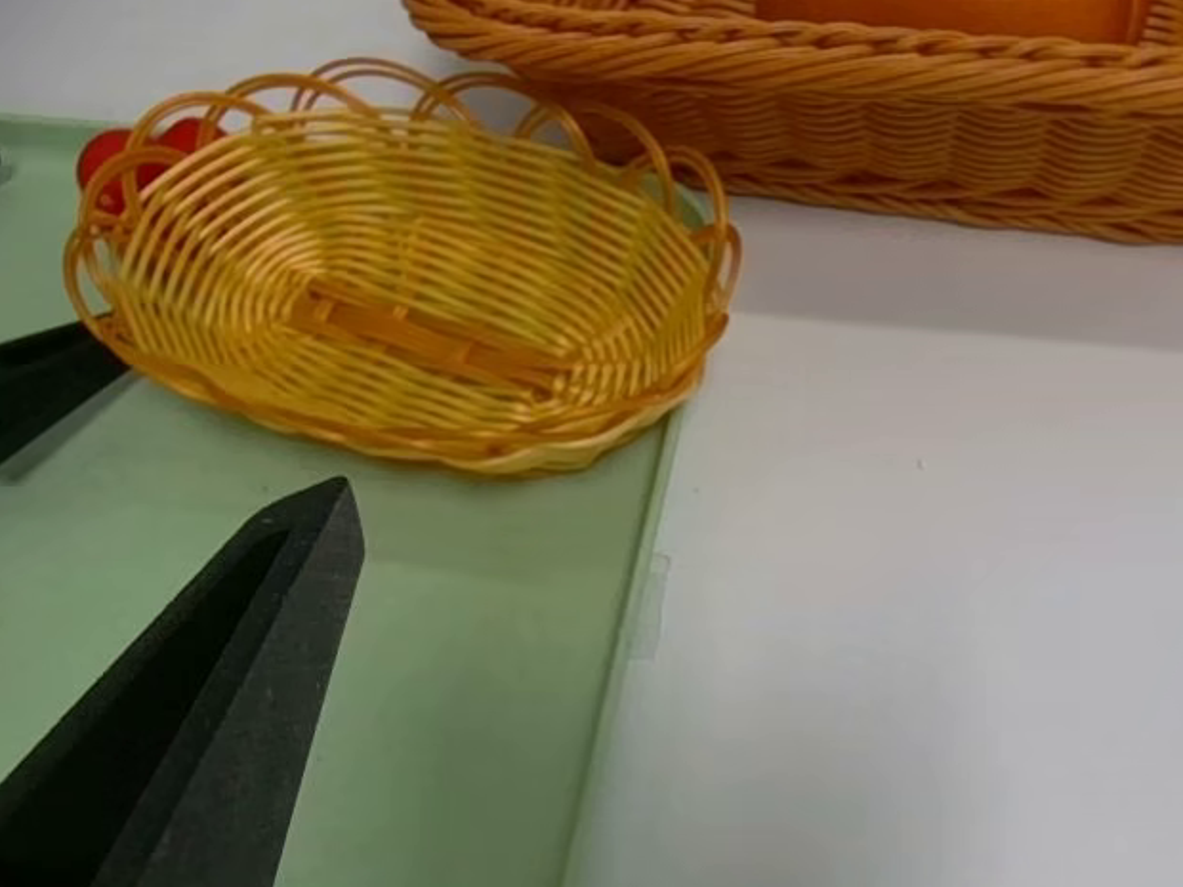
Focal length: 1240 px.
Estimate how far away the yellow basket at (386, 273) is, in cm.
34.9
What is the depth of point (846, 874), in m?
0.295
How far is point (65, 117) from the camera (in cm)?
42.9
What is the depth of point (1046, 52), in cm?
29.6
